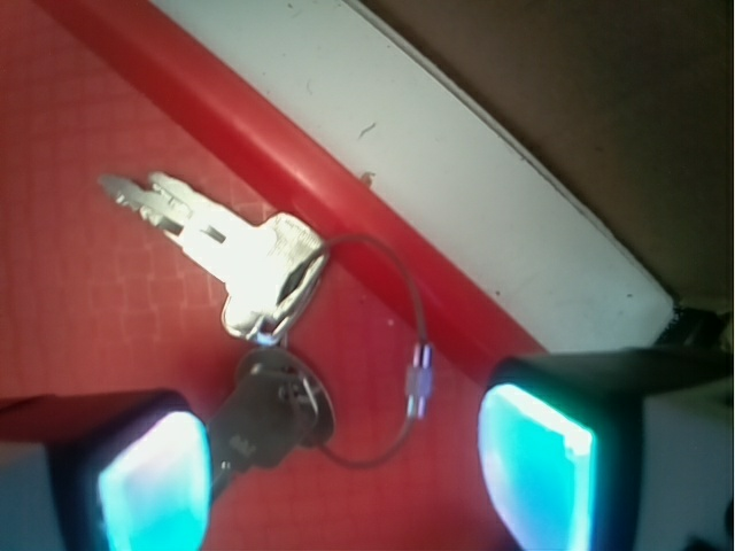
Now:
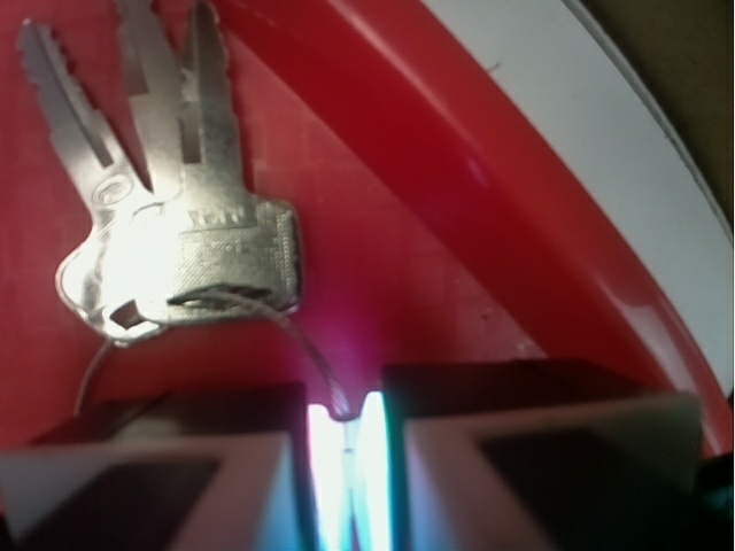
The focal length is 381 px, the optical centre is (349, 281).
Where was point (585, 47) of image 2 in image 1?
[443, 101]
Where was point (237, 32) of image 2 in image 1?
[187, 129]
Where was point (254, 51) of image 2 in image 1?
[198, 139]
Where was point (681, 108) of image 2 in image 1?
[528, 136]
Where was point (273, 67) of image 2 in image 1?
[210, 149]
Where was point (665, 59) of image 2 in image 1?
[503, 101]
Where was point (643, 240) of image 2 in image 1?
[505, 242]
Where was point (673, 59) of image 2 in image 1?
[509, 100]
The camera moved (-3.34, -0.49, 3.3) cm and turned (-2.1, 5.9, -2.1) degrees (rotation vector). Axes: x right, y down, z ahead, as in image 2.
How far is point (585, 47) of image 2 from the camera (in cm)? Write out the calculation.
In image 1: (443, 101)
Lens distortion: too large to triangulate
Depth ≈ 7.7 cm
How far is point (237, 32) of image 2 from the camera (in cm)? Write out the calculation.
In image 1: (187, 129)
Lens distortion: too large to triangulate
Depth ≈ 6.0 cm
